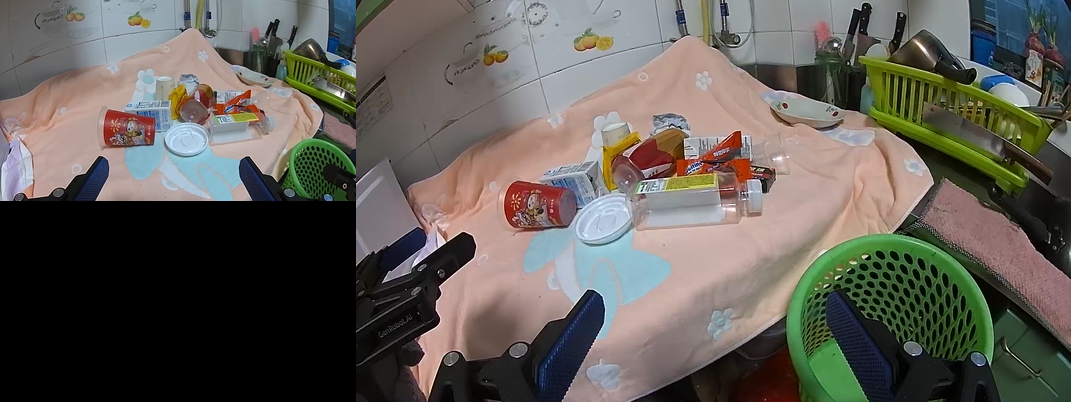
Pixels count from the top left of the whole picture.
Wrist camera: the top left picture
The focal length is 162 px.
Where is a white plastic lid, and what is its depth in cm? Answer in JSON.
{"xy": [187, 139], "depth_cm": 35.7}
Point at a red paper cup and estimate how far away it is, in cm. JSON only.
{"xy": [128, 130], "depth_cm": 30.9}
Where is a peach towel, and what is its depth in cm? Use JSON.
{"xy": [73, 106], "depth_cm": 45.0}
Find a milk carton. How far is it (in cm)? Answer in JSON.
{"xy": [152, 112], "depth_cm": 36.2}
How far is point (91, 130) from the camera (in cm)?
39.3
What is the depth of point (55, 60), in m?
0.393
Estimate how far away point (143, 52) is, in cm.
59.2
